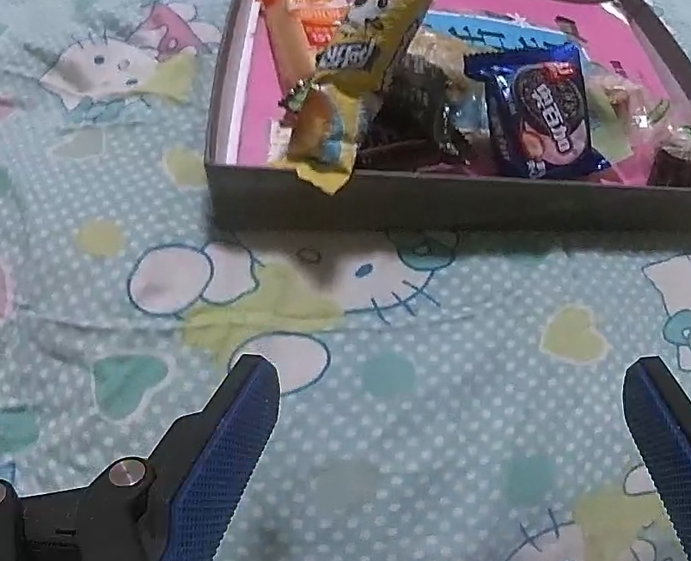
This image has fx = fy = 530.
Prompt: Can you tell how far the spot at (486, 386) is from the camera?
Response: Around 20.0 cm.

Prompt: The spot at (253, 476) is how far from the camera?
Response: Around 17.4 cm.

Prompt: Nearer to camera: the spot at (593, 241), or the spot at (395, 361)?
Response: The spot at (395, 361).

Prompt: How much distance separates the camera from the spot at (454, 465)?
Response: Around 18.4 cm.

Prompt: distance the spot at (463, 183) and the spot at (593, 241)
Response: Around 8.4 cm.

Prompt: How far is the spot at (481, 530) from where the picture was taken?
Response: Around 17.7 cm.

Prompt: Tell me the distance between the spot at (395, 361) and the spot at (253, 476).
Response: Around 6.9 cm.

